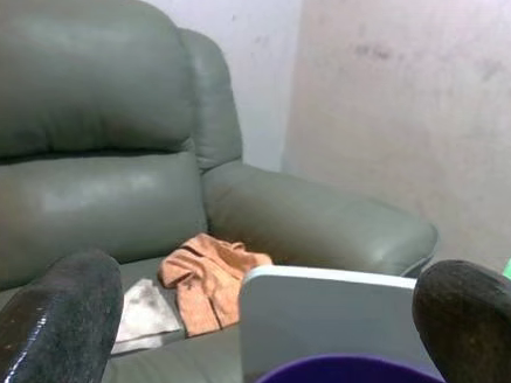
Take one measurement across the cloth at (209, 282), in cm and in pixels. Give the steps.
Physical size ~ 19.4 cm
Edges: (178, 299), (264, 253)
Apparent size = sqrt((264 - 178)**2 + (299 - 253)**2) = 98 px
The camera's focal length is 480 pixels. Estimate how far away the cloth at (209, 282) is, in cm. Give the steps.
Depth = focal length * physical size / apparent size = 480 * 19.4 / 98 = 95.0 cm
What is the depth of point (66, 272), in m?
0.084
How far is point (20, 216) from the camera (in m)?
0.913
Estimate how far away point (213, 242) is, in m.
1.015
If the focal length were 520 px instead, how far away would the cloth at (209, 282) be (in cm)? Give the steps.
Depth = focal length * physical size / apparent size = 520 * 19.4 / 98 = 102.9 cm
